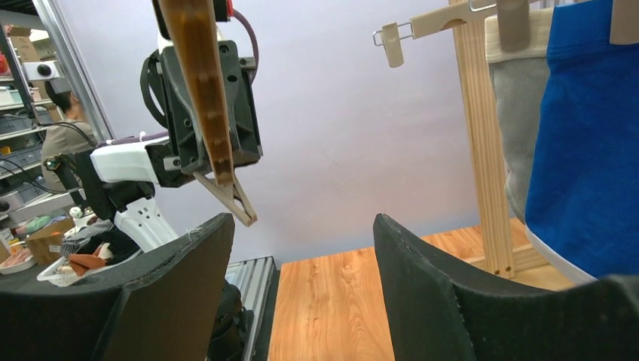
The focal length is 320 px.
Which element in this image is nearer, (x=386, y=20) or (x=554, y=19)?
(x=554, y=19)

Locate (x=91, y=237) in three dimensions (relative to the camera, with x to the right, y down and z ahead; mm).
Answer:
(-589, 154, 839)

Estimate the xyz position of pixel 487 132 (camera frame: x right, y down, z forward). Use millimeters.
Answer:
(270, -73, 509)

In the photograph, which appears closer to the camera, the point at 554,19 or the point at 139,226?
the point at 554,19

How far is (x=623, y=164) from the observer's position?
20.0 centimetres

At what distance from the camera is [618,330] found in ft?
0.106

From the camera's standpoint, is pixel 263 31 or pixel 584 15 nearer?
pixel 584 15

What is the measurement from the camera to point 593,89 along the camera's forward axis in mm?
197

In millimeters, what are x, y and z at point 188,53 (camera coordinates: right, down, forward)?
(-46, -45, 115)

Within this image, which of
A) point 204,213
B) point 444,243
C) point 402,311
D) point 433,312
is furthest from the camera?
point 204,213

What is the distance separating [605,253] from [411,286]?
8.48 inches

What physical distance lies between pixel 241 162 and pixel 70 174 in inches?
53.40

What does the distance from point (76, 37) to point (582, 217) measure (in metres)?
0.916

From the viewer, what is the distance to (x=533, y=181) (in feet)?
0.814

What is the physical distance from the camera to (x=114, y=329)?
62 mm

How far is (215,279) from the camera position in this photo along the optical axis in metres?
0.121

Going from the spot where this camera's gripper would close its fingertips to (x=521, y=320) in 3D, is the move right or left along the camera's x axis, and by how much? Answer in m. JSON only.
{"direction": "right", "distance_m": 0.036}

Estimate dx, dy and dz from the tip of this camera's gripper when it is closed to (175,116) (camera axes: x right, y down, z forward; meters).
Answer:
(-0.104, -0.068, 0.103)

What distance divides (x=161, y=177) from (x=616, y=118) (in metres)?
0.440

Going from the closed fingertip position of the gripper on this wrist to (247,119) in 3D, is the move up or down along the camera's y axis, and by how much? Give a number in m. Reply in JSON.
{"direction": "up", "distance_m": 0.068}

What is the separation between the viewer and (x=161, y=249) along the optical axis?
100mm

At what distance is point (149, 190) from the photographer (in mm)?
564

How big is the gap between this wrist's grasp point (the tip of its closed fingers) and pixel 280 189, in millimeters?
671

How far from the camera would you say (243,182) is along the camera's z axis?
31.87 inches

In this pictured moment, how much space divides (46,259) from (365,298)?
11.544 ft

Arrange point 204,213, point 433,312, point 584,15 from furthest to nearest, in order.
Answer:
point 204,213 → point 584,15 → point 433,312

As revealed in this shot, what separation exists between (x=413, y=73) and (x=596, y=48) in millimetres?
561
